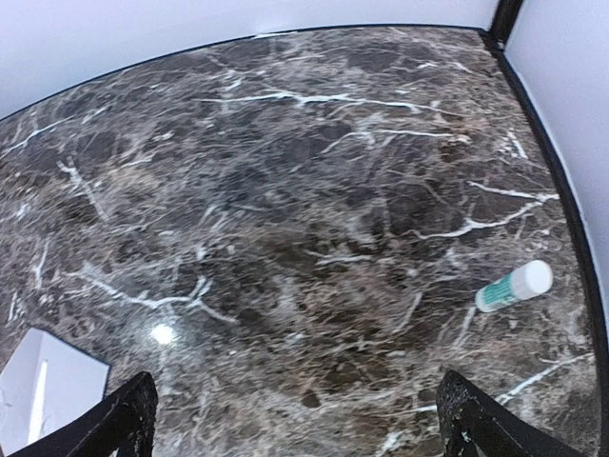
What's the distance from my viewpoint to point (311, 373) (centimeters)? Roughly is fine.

approx. 25 centimeters

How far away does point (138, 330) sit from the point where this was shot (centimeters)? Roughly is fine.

approx. 28 centimeters

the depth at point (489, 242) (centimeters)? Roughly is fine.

approx. 28 centimeters

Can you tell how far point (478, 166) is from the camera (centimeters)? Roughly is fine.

approx. 31 centimeters

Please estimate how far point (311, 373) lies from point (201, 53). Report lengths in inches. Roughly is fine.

approx. 18 inches

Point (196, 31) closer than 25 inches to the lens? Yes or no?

yes

